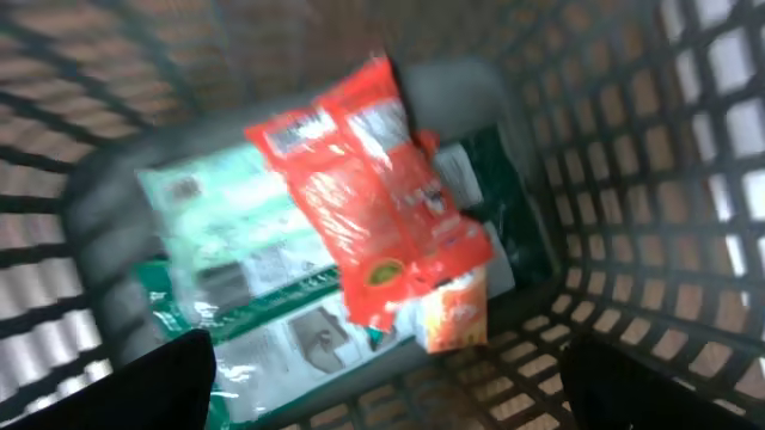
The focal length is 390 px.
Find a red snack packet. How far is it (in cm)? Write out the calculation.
Position in the image: (360, 203)
Edges: (319, 97), (427, 293)
Span in pixels = √((427 − 319)² + (293 − 97)²) = 224 px
Physical span ≈ 15.8 cm
Depth = focal length × physical span / span in pixels = 390 × 15.8 / 224 = 27.5 cm
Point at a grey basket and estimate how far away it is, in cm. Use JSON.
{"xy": [669, 179], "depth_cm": 23.6}
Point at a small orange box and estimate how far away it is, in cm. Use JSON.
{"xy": [453, 313], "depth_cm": 28.8}
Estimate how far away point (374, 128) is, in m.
0.256
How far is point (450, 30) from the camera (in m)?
0.265
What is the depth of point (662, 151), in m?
0.234
